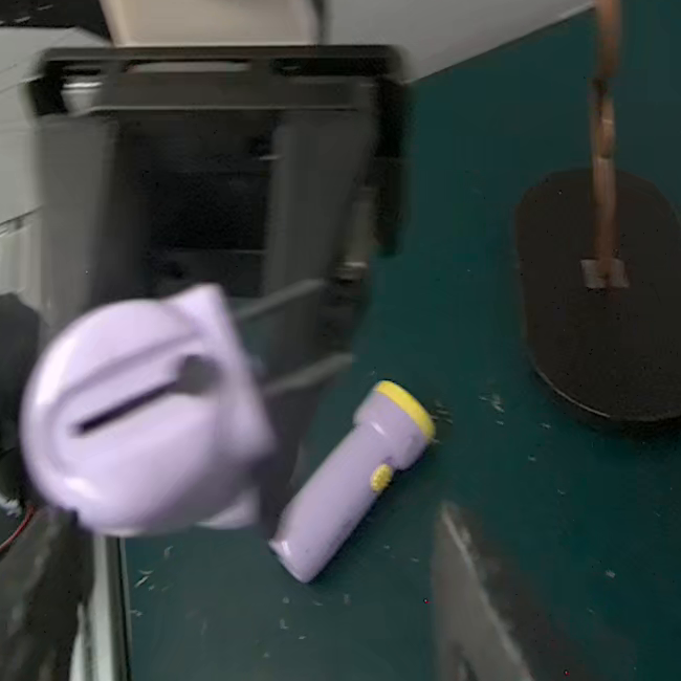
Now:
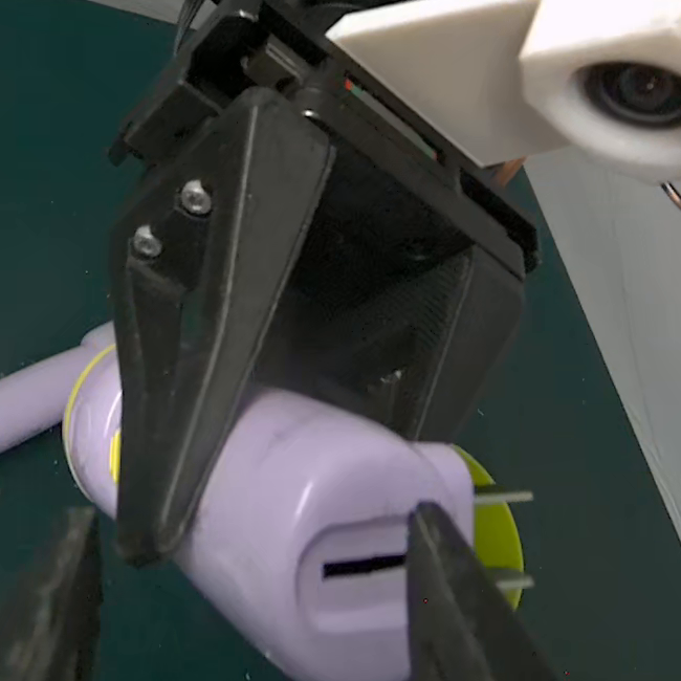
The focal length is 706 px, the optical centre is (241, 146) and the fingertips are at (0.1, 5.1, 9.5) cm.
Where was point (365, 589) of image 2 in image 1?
[131, 426]
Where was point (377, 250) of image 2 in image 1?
[252, 171]
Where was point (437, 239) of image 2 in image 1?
[265, 129]
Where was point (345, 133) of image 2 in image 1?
[119, 106]
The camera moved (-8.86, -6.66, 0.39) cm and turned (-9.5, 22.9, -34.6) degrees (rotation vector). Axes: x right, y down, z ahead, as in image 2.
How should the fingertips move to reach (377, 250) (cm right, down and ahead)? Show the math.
In image 1: (252, 171)
Lens distortion: small
Corrected for the turn = (252, 171) rotated by (9.5, -22.9, 34.6) degrees = (-9, -30)
Disparity in x = -9 − 377 = -386 px
Pixels from centre = -9 − 241 = -250 px
Depth = (focal length × move right − pixels from centre × move ahead) ÷ disparity = (706 × (-8.86) − (-250) × 0.39) ÷ (-386) = (-6255.16 − (-97.5)) ÷ (-386) = -6157.66 ÷ (-386) = 16.0 cm
Right of the camera ≈ 3.1 cm
Down from the camera ≈ 2.2 cm
From the fingertips = (right, down, depth) − fingertips = (3.1, 2.2, 16.0) − (0.1, 5.1, 9.5) = (3.0, -2.9, 6.5) cm
Between the fingers? no
